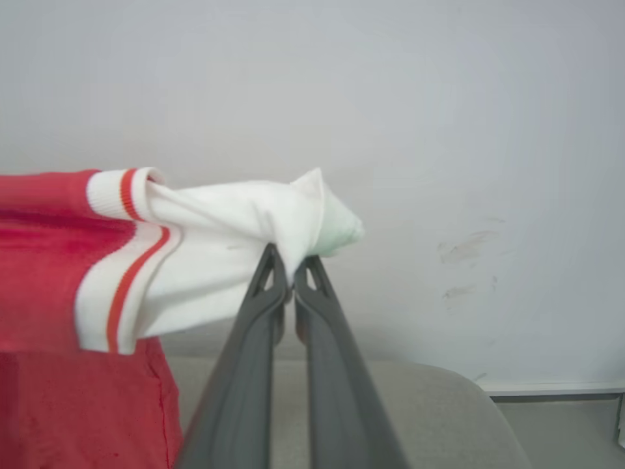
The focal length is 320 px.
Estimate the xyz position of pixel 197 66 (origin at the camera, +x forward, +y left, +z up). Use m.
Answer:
(0.318, 0.119, 0.174)

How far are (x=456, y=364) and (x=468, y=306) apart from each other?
17.9cm

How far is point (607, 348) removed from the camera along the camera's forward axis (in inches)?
26.09

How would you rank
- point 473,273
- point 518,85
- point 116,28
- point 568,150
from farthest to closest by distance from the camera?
point 473,273
point 568,150
point 518,85
point 116,28

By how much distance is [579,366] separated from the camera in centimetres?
69.8

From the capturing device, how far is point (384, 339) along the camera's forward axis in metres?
0.597

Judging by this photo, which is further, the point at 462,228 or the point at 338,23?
the point at 462,228

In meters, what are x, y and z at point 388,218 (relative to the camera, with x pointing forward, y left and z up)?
(0.441, -0.103, 0.022)

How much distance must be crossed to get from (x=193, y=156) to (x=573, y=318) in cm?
69.8

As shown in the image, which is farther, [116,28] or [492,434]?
[492,434]

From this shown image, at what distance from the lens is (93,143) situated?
0.356m

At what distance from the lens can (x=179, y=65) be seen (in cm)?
31.6

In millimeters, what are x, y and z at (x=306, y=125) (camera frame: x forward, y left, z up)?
(361, 6, 124)

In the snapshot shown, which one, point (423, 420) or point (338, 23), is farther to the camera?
point (423, 420)

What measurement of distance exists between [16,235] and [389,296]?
491 millimetres

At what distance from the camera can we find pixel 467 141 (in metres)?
0.383

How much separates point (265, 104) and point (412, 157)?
0.185 meters

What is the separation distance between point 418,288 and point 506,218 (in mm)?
161

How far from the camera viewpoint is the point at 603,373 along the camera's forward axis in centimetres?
72.7

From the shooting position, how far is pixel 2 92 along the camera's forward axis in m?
0.316

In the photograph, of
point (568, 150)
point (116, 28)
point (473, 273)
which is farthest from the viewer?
point (473, 273)

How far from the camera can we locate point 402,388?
425 millimetres

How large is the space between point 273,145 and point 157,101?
13.6cm
